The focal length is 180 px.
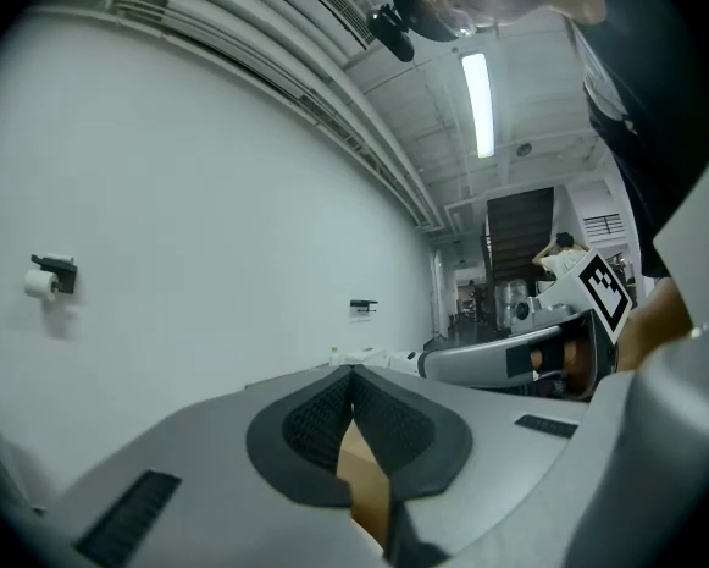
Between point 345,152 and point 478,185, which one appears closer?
point 345,152

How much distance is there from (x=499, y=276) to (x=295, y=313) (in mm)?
4084

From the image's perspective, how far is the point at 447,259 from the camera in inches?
158.04

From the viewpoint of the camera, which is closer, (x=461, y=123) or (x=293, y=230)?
(x=293, y=230)

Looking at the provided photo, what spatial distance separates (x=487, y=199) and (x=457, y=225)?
881 millimetres

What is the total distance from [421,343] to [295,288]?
8.063 ft

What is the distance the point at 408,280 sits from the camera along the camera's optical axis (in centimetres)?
256.4

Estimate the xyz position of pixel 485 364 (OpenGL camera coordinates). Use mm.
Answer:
(85, -53, -102)

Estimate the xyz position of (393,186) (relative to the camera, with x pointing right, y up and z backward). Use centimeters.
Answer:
(50.2, 123.5, -214.7)

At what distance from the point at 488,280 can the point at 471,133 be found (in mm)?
2965

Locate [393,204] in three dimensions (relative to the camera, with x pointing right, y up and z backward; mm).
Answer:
(564, 1133, -2487)

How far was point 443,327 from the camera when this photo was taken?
374.3 centimetres

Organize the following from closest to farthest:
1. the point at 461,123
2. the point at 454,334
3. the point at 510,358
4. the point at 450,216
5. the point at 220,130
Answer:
the point at 510,358
the point at 220,130
the point at 461,123
the point at 450,216
the point at 454,334

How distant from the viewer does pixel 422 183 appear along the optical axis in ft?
6.650

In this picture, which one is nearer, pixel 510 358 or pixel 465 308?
pixel 510 358

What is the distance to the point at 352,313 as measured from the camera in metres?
1.452

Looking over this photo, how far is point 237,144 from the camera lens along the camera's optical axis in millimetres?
760

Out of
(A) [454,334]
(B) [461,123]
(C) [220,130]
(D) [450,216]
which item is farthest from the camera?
(A) [454,334]

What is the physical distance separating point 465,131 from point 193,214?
8.187ft

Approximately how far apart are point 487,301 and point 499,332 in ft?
2.734

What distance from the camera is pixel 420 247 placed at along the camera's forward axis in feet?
10.958

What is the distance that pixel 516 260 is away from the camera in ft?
9.965

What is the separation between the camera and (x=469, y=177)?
2090mm
